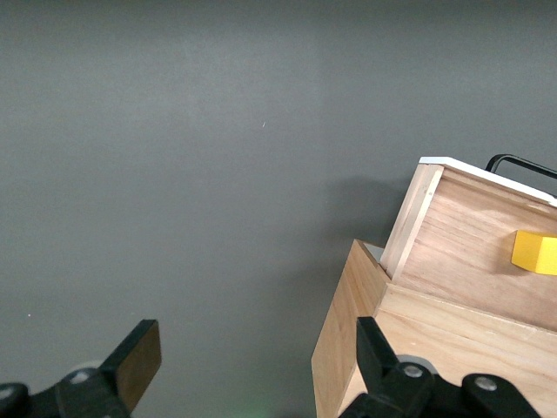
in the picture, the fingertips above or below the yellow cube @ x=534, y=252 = Below.
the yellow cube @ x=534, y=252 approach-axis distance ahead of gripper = 28 cm.
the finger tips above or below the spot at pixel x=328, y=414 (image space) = Above.
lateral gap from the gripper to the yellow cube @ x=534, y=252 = Right 35 cm.
